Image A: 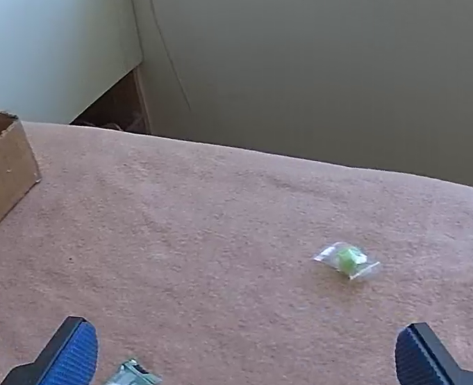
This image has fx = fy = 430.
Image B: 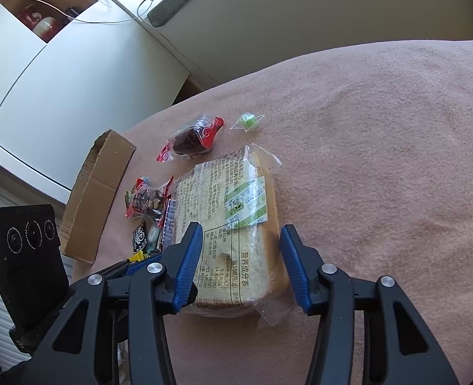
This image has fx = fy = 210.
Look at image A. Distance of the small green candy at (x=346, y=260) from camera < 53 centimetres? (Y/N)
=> Y
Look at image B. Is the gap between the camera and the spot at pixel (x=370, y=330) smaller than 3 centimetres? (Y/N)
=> N
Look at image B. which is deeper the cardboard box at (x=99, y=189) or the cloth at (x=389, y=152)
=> cardboard box
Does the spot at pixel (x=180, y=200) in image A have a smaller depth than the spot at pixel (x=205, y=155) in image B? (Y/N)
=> N
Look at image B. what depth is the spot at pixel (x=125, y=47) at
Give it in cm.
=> 50.5
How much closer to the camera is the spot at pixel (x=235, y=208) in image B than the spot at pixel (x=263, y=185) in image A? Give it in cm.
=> 20.2
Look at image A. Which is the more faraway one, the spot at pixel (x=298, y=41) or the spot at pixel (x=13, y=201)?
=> spot at pixel (x=298, y=41)
